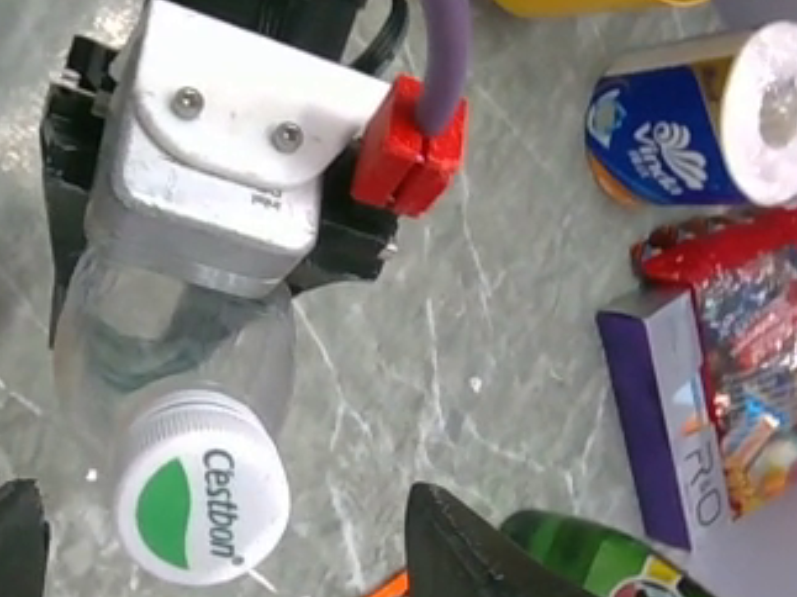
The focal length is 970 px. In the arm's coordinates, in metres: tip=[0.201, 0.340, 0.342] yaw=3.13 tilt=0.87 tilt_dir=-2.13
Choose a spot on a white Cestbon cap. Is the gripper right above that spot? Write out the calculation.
White Cestbon cap: pixel (201, 477)
Going straight down, the gripper lands at: (160, 475)
Error right in the picture ≈ 0.008 m
Error up in the picture ≈ -0.001 m
Picture right, in the arm's axes = (cos(yaw), sin(yaw)) = (cos(3.13), sin(3.13)) = (-1.000, 0.012)
Picture up, in the arm's axes = (-sin(yaw), cos(yaw)) = (-0.012, -1.000)
Move = error right × picture right + error up × picture up = 0.008 × (-1.000, 0.012) + (-0.001) × (-0.012, -1.000) = (-0.008, 0.001) m
New position = tip + move = (0.201, 0.340) + (-0.008, 0.001) = (0.193, 0.341) m
Distance to move = √((-0.008)² + 0.001²) = 0.008 m
Lined up (within 0.02 m)? 0.008 < 0.02, so yes
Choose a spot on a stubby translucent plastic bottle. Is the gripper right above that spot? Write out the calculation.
Stubby translucent plastic bottle: pixel (173, 368)
Going straight down, the gripper lands at: (160, 475)
Error right in the picture ≈ 0.022 m
Error up in the picture ≈ 0.012 m
Picture right, in the arm's axes = (cos(yaw), sin(yaw)) = (cos(3.13), sin(3.13)) = (-1.000, 0.012)
Picture up, in the arm's axes = (-sin(yaw), cos(yaw)) = (-0.012, -1.000)
Move = error right × picture right + error up × picture up = 0.022 × (-1.000, 0.012) + 0.012 × (-0.012, -1.000) = (-0.022, -0.012) m
New position = tip + move = (0.201, 0.340) + (-0.022, -0.012) = (0.179, 0.328) m
Distance to move = √((-0.022)² + (-0.012)²) = 0.025 m
Lined up (within 0.02 m)? 0.025 ≥ 0.02, so no
